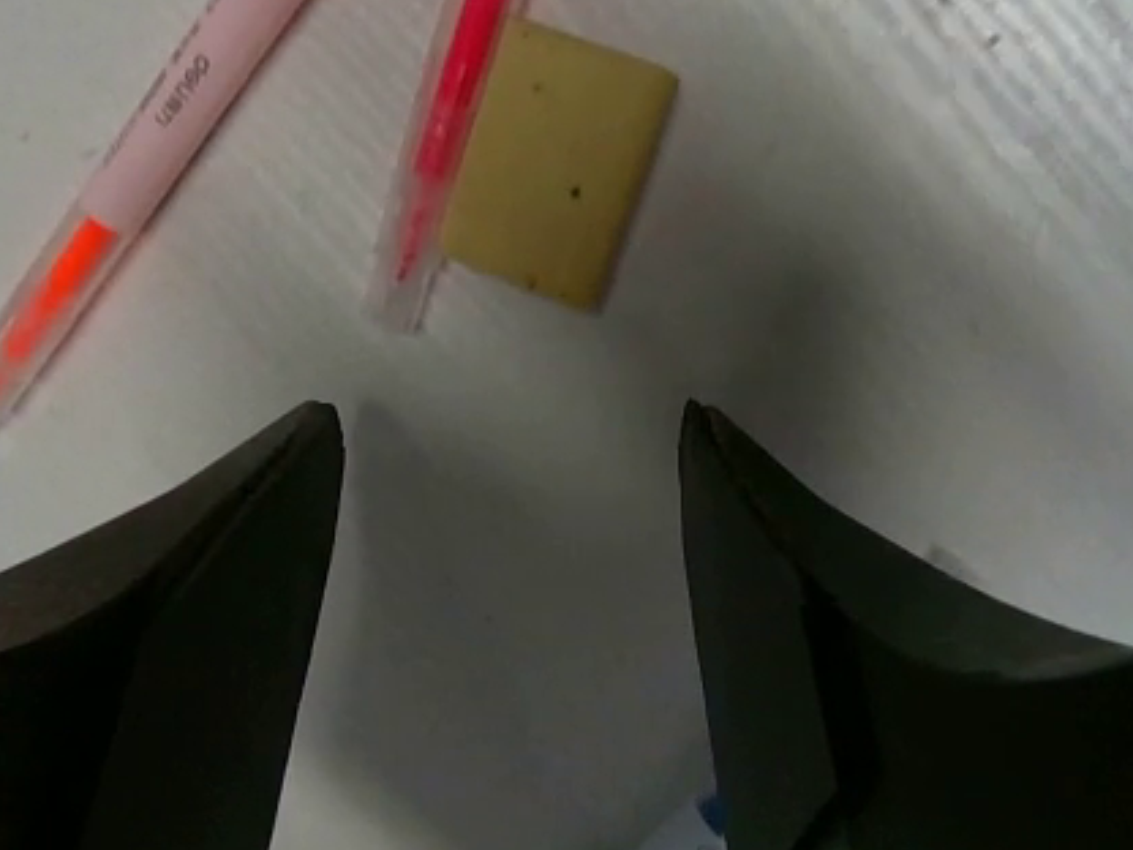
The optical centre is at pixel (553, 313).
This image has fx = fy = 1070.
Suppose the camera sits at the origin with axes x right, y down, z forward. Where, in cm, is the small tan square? (0.1, -1.9, 13.5)
